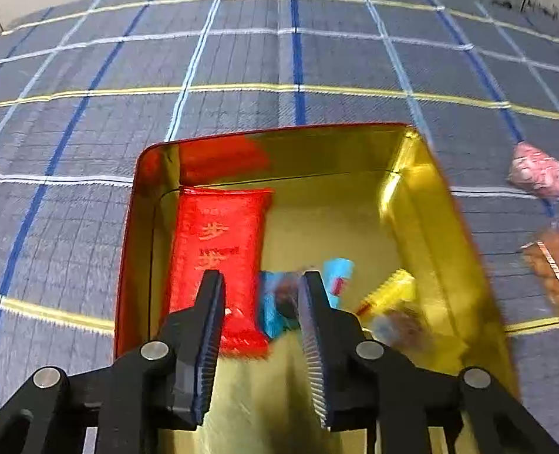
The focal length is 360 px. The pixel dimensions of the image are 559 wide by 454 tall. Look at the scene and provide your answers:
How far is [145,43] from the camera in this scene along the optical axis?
0.354 metres

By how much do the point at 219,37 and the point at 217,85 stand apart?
0.302 feet

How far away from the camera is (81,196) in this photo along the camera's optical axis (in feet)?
0.793

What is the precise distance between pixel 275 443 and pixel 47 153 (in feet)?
0.935

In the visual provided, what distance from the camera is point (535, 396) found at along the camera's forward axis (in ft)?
0.548

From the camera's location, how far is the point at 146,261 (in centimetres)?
18.9

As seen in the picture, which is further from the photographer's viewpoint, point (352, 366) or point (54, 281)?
point (54, 281)

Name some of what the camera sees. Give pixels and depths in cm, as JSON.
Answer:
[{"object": "blue wrapper", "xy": [279, 302], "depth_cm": 18.9}, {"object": "gold tin", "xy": [435, 202], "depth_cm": 19.9}, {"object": "red pack", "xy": [221, 243], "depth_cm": 20.7}, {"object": "yellow wrapper", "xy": [394, 293], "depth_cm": 18.2}]

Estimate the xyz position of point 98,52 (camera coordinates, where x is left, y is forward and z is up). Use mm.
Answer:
(212, 350, 201)

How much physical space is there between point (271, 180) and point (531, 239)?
7.93 inches

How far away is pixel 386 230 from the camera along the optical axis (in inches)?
9.02

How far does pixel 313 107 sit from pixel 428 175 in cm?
12.8

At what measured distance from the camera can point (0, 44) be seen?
0.395 metres

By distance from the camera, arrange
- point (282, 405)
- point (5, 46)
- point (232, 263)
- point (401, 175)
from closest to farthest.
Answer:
point (282, 405) → point (232, 263) → point (401, 175) → point (5, 46)

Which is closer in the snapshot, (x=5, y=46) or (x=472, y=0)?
(x=5, y=46)

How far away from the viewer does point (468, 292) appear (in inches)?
6.77

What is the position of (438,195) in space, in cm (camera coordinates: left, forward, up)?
(-9.3, 19.5, 1.7)

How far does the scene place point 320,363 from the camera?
0.079 meters
